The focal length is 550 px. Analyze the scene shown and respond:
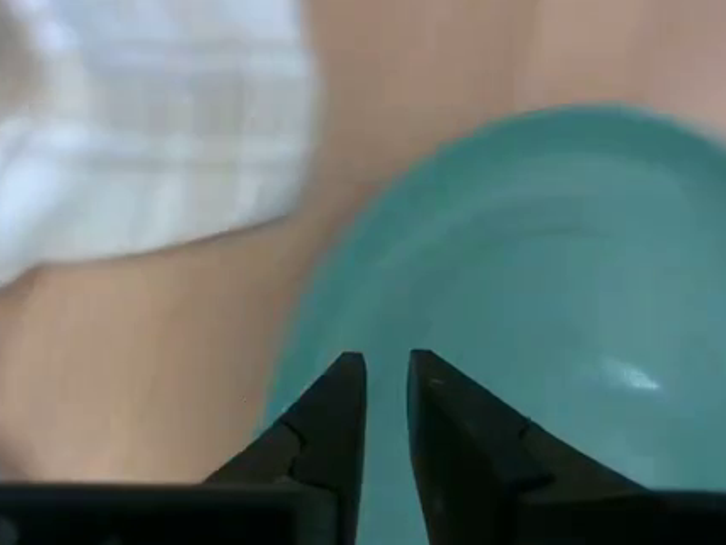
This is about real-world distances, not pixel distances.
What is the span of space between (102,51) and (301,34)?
0.218ft

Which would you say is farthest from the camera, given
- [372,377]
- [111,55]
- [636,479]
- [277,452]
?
[636,479]

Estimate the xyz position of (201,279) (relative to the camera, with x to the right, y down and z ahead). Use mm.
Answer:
(-55, 2, 182)

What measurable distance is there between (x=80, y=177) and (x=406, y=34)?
131 mm

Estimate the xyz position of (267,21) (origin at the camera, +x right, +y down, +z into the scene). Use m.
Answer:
(-0.030, -0.078, 0.169)

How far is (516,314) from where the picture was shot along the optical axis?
0.212 metres

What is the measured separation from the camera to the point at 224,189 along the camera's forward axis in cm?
16.6

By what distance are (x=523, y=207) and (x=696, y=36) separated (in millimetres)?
123

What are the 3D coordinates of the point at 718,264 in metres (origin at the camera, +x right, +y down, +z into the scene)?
(0.145, -0.003, 0.231)

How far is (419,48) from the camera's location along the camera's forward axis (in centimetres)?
21.0

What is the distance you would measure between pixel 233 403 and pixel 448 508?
0.122 m

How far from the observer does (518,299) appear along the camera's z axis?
21.2 centimetres

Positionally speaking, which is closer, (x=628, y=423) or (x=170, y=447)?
(x=170, y=447)

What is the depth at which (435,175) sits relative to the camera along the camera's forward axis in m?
0.199

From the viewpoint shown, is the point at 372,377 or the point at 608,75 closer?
the point at 372,377

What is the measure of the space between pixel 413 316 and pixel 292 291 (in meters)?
0.044

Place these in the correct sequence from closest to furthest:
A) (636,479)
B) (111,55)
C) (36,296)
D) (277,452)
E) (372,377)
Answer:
(277,452)
(111,55)
(36,296)
(372,377)
(636,479)

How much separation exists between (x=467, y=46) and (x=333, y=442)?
189 millimetres

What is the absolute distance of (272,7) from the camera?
0.171 meters

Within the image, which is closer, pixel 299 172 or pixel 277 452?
pixel 277 452

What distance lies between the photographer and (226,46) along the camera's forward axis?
0.160 metres

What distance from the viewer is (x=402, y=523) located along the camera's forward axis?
0.193 metres

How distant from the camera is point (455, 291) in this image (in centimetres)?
20.5
